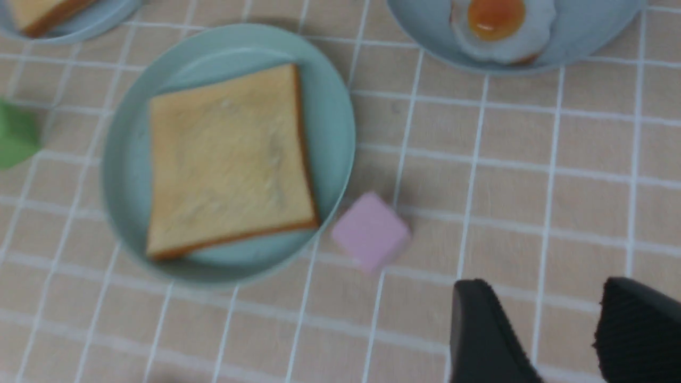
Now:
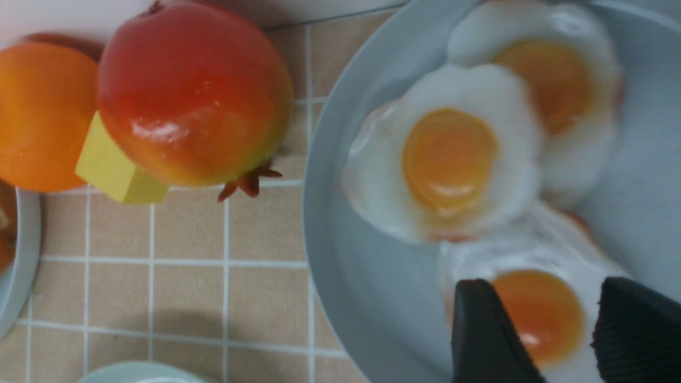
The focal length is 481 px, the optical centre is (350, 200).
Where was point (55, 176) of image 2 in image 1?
out of view
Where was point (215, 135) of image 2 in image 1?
out of view
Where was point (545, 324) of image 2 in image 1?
[510, 12]
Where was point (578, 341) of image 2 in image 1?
[526, 23]
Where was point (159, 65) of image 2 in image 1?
out of view
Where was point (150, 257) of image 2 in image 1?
out of view
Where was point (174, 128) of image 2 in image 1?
out of view
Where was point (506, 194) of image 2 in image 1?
out of view
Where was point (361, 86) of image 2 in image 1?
out of view
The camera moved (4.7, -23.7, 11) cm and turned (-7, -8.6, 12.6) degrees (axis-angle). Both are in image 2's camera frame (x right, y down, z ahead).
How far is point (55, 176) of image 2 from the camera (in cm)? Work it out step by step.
Match in image 1: out of view, so can't triangulate
Depth by eye ≈ 24.9 cm
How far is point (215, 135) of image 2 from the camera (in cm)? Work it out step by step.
Match in image 1: out of view, so can't triangulate
Depth by eye ≈ 18.6 cm
